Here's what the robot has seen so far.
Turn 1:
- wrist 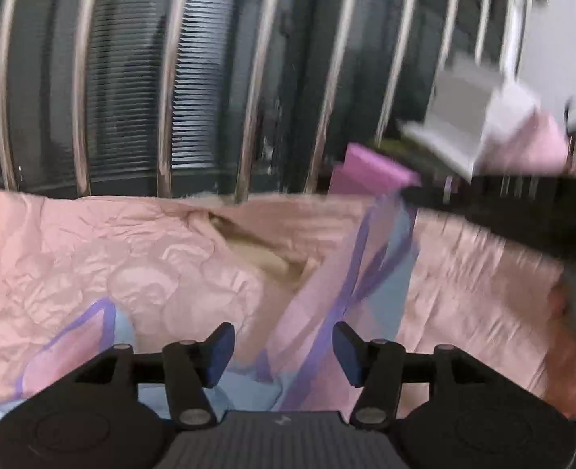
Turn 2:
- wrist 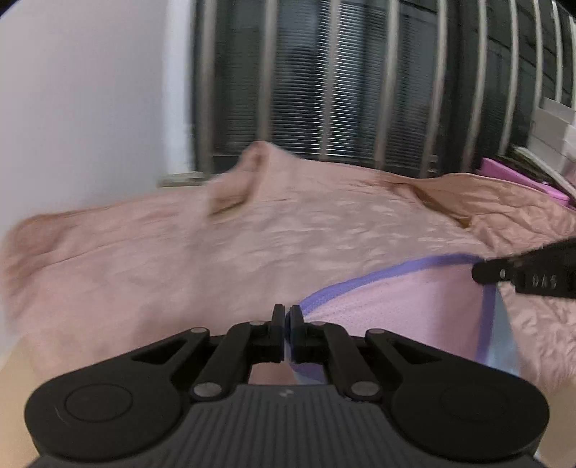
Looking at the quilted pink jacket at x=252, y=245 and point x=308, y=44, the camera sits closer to the quilted pink jacket at x=252, y=245.
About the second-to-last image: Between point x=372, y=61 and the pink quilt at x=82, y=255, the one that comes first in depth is the pink quilt at x=82, y=255.
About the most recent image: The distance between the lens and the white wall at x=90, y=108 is 11.7 inches.
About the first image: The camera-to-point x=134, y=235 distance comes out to 15.2 inches.
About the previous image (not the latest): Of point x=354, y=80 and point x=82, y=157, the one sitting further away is point x=354, y=80.
